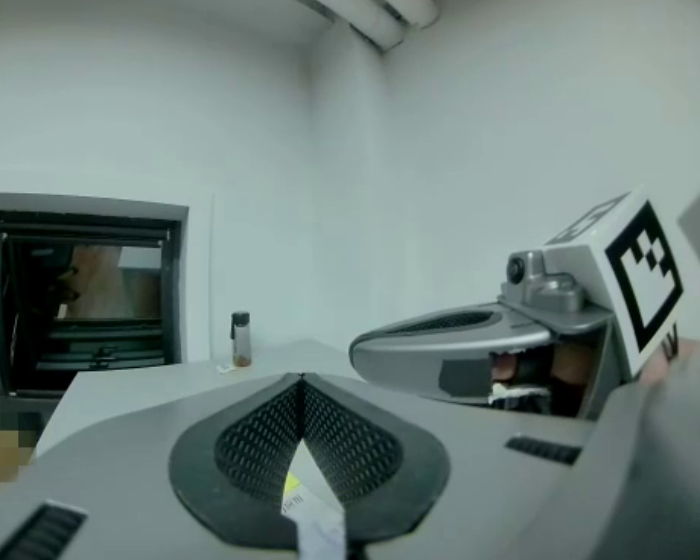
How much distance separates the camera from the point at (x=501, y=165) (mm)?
Approximately 728 mm.

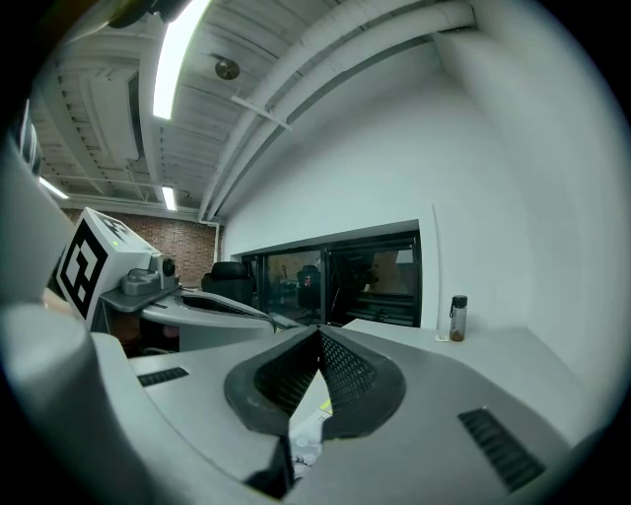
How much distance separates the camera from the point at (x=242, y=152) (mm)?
Approximately 1439 mm.

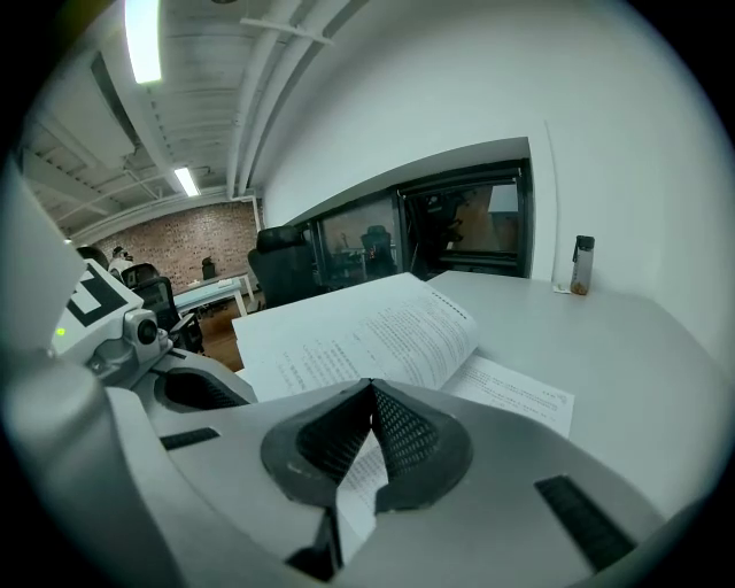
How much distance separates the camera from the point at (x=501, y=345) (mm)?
Approximately 269 mm.

